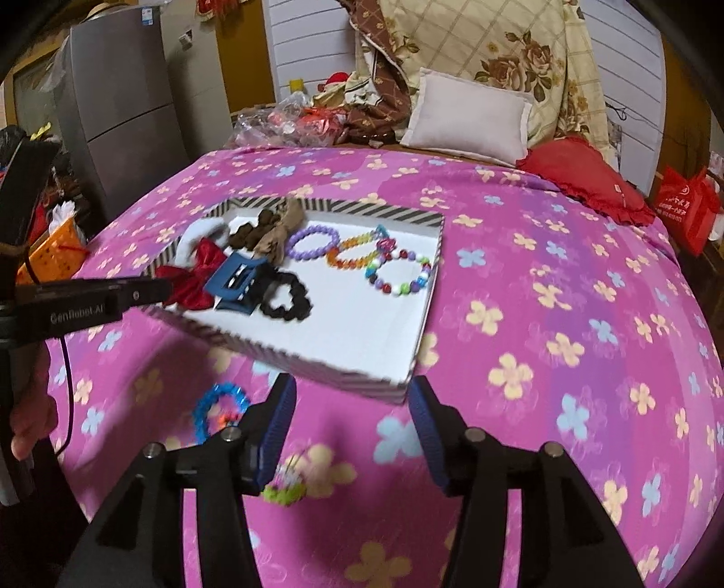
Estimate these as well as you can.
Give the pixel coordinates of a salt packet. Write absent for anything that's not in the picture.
absent
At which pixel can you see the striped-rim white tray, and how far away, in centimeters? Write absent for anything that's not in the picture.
362,380, 17 centimeters
